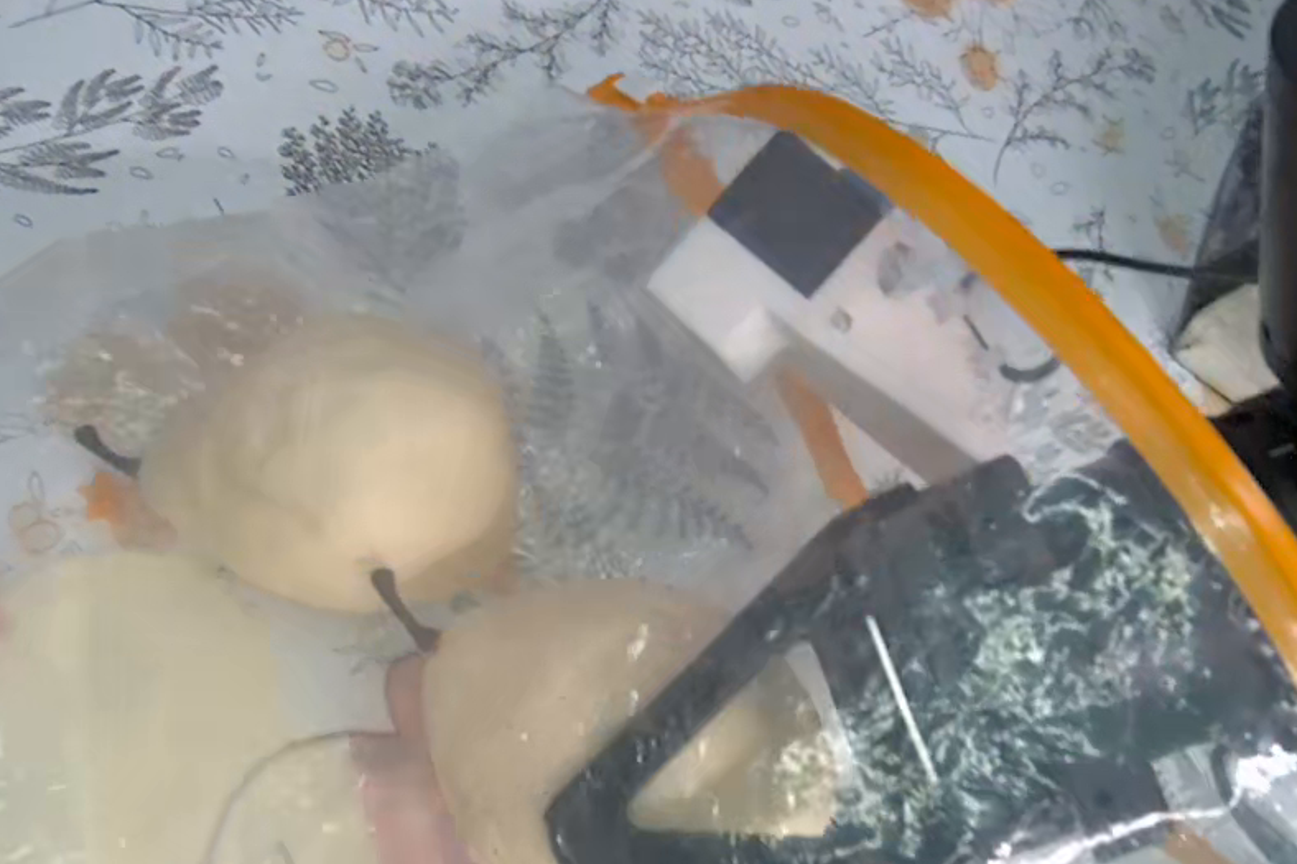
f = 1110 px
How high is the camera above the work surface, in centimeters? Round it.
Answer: 30 cm.
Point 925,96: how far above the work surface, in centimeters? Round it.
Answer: 0 cm.
